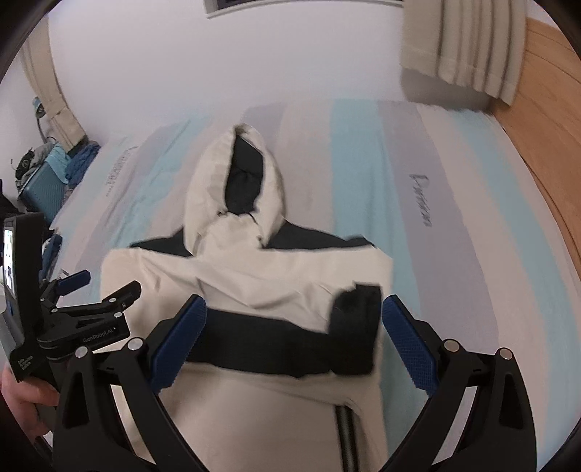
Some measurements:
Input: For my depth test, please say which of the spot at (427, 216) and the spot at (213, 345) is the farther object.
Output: spot at (427, 216)
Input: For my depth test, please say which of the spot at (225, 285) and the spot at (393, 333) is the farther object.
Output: spot at (225, 285)
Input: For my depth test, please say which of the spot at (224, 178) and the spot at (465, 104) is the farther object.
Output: spot at (465, 104)
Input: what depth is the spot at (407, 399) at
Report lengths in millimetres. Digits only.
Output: 209
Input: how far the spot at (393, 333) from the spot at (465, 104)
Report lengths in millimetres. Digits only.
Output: 965
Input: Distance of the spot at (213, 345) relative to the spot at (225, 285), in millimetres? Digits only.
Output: 94
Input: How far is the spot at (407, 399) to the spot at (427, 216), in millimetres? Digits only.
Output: 335
